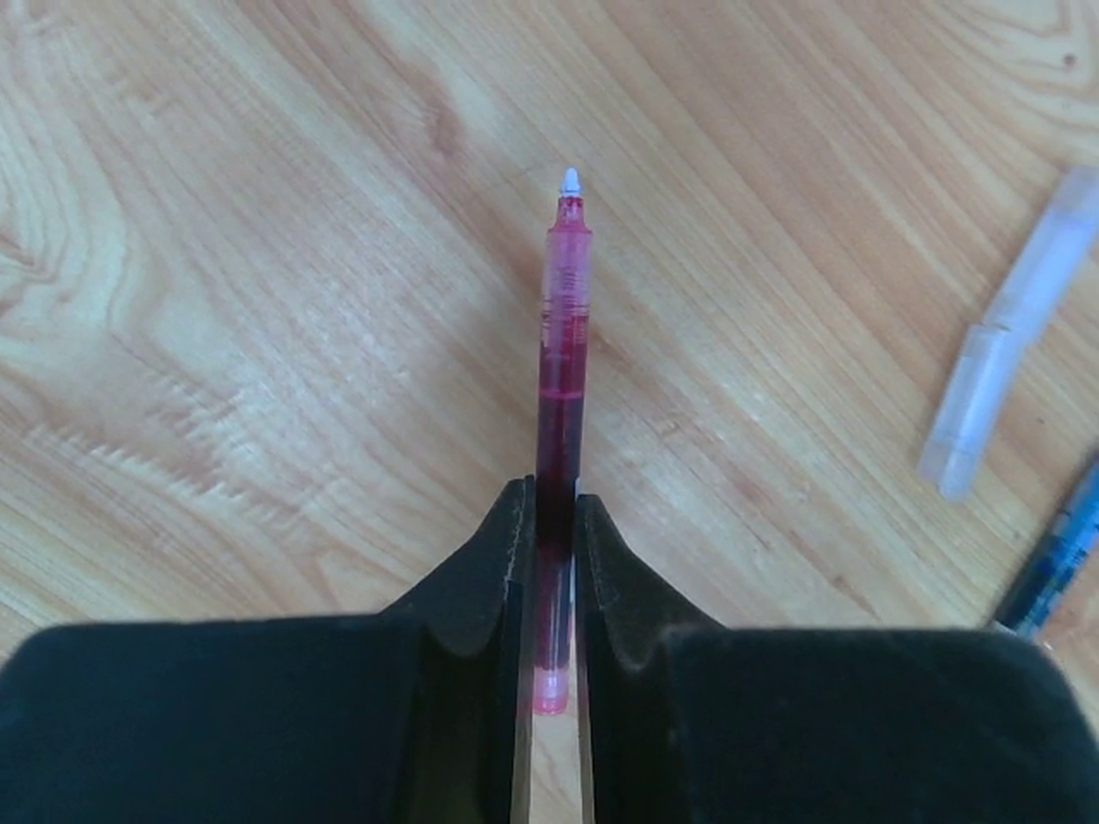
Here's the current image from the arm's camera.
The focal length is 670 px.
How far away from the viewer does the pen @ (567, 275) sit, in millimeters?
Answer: 130 mm.
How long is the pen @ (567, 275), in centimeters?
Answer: 12.1 cm.
